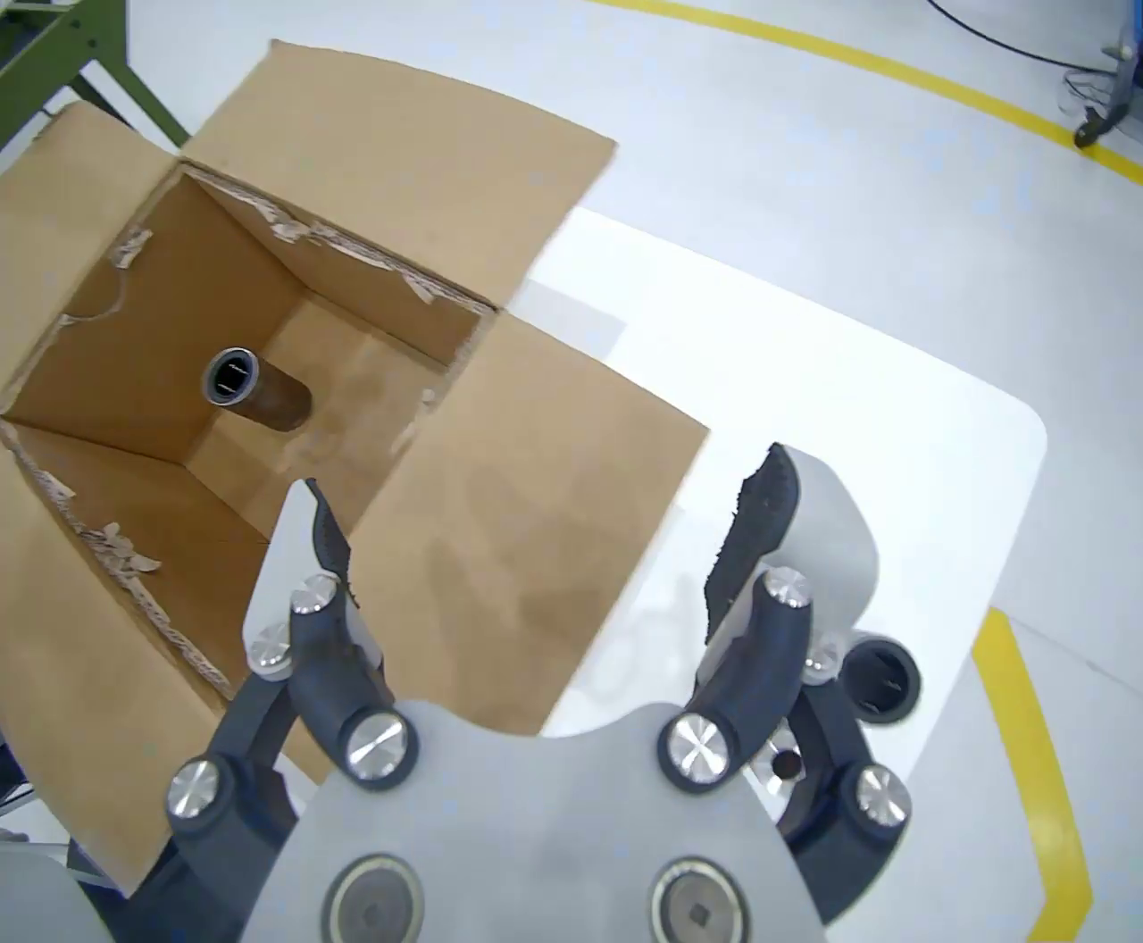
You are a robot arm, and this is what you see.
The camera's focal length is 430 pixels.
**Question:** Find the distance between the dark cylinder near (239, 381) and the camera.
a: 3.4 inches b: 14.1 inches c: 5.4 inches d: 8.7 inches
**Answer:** b

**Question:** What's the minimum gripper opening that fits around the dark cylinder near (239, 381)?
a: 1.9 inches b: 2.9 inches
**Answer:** a

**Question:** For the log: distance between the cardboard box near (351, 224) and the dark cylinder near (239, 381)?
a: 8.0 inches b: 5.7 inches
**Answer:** a

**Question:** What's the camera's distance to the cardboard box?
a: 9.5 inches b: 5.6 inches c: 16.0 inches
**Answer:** a

